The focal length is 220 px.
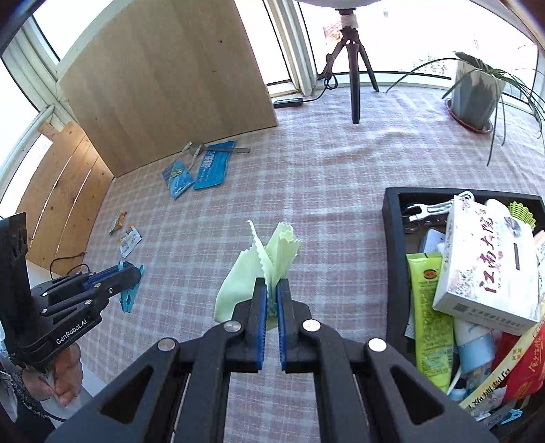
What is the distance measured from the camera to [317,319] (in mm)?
222

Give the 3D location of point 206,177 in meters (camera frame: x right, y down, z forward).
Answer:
(-0.125, -0.085, 0.389)

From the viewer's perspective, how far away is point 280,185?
33.1 cm

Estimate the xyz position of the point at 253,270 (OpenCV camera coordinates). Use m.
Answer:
(-0.012, 0.029, 0.128)

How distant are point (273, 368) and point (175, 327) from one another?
155mm

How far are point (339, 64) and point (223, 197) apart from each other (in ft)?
1.445

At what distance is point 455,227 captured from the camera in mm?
146

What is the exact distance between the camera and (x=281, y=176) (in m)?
0.340

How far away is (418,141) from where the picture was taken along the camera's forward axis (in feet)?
0.972

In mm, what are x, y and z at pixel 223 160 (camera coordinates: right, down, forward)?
(-94, -119, 398)

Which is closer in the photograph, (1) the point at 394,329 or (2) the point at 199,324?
(1) the point at 394,329

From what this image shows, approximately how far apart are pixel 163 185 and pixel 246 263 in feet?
1.298

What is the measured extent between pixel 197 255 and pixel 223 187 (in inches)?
4.96

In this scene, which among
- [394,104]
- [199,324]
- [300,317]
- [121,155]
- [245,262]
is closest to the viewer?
[300,317]

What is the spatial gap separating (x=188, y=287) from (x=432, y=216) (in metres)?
0.342

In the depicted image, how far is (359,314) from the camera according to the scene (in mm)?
211

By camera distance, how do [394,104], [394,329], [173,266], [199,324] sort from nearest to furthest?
[394,329], [199,324], [173,266], [394,104]

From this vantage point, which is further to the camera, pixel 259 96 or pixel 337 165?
pixel 259 96

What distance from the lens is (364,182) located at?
0.290 metres

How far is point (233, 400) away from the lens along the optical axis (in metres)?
0.193

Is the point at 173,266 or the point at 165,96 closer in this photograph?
the point at 173,266

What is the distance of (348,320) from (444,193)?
0.191 m

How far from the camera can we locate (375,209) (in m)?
0.264
